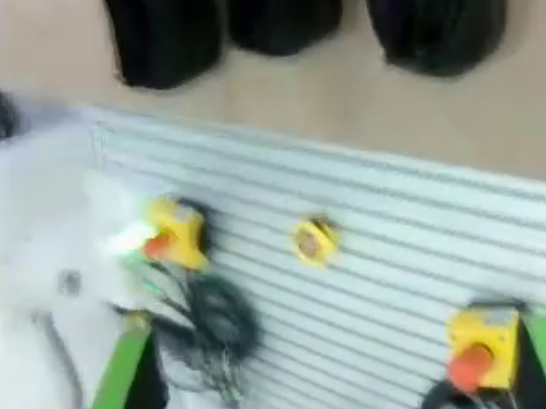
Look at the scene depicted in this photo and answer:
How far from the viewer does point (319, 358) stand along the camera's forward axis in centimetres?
93.2

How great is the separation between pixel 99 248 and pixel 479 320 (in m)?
0.580

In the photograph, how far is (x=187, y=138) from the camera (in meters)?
0.937

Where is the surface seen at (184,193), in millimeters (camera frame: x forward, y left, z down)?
(993, 134, -16)

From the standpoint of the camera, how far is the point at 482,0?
378mm

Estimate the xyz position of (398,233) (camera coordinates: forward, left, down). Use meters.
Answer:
(0.754, -0.144, 0.035)

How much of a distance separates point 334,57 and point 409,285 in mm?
333

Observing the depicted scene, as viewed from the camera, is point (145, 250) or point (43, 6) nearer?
point (43, 6)

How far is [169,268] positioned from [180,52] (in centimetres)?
51.7

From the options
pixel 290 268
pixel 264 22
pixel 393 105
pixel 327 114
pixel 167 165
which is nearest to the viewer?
pixel 264 22

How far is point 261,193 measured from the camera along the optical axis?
882mm

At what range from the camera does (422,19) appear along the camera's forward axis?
0.387 m

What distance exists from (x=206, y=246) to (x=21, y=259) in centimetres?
27.9

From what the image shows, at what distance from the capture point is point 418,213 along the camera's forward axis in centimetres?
72.3

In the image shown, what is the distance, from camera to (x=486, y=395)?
72.6 centimetres

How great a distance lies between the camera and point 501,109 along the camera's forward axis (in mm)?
465

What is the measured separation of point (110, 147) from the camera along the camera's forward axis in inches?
42.47

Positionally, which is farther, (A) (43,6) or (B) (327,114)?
(A) (43,6)

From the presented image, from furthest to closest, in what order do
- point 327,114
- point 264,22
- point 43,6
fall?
point 43,6 > point 327,114 > point 264,22

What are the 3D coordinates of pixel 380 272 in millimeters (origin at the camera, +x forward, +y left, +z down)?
(794, -129, 83)

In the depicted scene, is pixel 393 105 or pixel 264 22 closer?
pixel 264 22

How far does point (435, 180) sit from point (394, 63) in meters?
0.309

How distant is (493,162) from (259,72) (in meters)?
0.237
